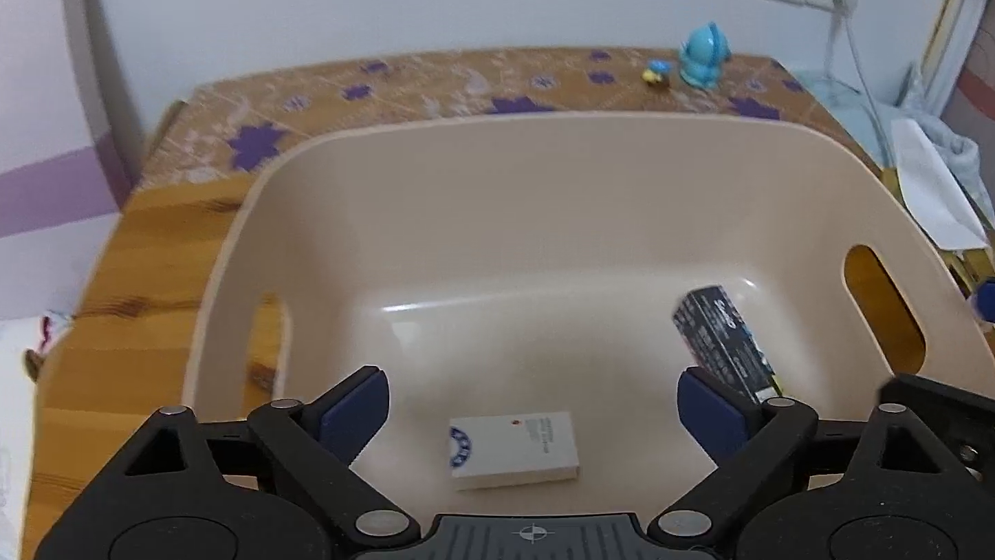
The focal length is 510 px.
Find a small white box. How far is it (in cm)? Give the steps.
Pixel: (514, 450)
Endpoints: (449, 454), (576, 445)
Size in the image = sqrt((576 - 449)**2 + (454 - 445)**2) = 127 px
Real size ~ 6.0 cm
Depth = focal length * real size / size in the image = 510 * 6.0 / 127 = 24.1 cm
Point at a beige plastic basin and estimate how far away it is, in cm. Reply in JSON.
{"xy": [577, 187], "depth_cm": 26.4}
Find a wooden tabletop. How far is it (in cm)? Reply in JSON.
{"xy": [124, 296], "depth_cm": 29.0}
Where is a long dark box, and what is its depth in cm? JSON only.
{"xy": [725, 349], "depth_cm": 26.6}
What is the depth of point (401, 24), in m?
0.512
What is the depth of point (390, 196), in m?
0.248
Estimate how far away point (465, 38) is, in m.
0.539
